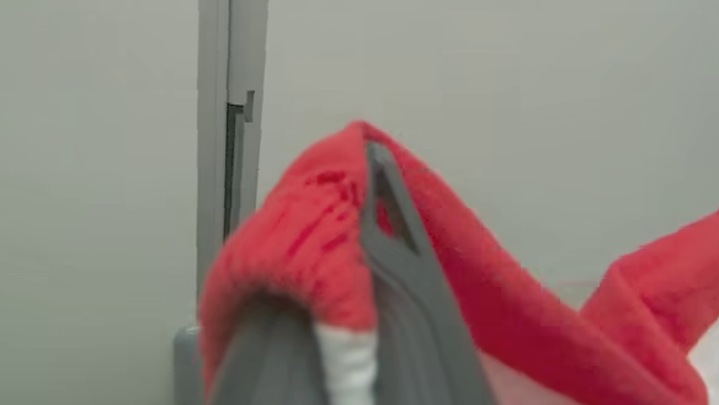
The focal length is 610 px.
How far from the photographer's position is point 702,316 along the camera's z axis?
0.677 ft

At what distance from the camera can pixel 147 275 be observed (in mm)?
531

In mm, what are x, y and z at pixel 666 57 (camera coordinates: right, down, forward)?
(421, -198, 798)

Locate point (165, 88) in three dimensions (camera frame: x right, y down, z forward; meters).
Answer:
(-0.155, -0.092, 0.473)

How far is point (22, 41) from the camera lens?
0.407 metres

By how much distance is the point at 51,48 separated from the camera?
418mm

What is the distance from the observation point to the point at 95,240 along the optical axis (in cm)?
48.9

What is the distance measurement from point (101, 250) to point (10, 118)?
0.421 feet

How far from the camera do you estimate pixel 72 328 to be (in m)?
0.511

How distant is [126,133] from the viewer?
1.536 feet

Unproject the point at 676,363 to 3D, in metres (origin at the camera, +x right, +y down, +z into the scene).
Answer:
(0.095, 0.048, 0.187)

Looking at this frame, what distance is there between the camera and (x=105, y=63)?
0.441 meters

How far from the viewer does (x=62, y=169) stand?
452 millimetres
